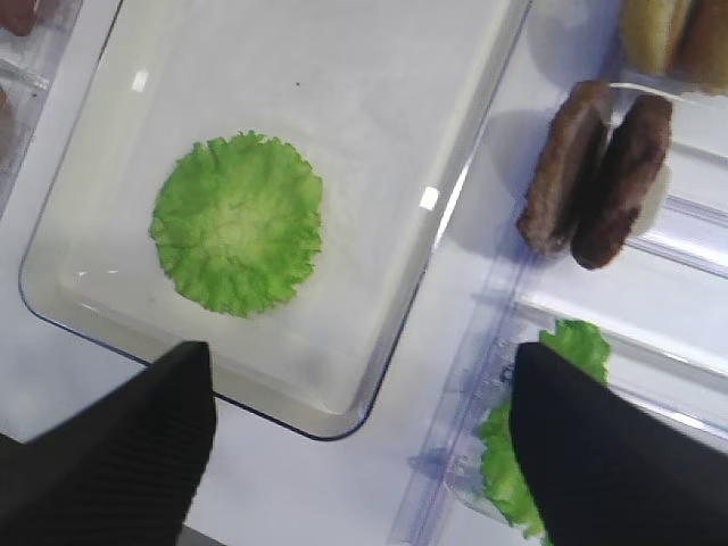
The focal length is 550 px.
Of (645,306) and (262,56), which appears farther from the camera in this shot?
(262,56)

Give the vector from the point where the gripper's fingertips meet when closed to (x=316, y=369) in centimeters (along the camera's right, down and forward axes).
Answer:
(-3.2, 4.8, 23.4)

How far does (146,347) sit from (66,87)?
195 millimetres

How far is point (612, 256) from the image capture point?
259 millimetres

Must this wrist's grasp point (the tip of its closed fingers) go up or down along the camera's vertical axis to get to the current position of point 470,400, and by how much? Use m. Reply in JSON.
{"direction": "down", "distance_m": 0.064}

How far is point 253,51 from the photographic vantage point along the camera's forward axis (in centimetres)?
37.1

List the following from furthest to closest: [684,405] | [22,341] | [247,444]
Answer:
[22,341]
[247,444]
[684,405]

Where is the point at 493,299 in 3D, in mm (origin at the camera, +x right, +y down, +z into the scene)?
(77, 27, 342)

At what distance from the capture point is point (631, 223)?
24.9 centimetres

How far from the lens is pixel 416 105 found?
0.35 metres

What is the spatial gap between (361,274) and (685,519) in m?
0.29

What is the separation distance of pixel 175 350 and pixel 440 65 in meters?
0.29

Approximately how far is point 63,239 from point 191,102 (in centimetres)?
12.8

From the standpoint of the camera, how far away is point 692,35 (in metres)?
0.28

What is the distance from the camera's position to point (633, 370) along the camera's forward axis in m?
0.33

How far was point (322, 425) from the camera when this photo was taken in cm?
34.0

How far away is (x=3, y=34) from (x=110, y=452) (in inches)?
17.60

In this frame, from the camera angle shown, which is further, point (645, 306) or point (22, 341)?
point (22, 341)

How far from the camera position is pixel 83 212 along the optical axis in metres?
0.39

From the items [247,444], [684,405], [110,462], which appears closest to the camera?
[110,462]

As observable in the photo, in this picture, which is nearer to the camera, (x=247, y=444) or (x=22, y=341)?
(x=247, y=444)

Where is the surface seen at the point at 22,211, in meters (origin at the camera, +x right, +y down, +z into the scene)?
(-0.246, -0.032, 0.400)

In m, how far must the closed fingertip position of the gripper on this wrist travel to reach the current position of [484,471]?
0.22

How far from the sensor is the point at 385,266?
351 millimetres

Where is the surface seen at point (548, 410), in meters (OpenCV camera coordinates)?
(0.033, 0.028, 0.101)

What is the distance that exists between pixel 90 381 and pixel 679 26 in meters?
0.41

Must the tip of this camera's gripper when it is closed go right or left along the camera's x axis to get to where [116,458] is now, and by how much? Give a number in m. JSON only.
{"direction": "left", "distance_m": 0.034}
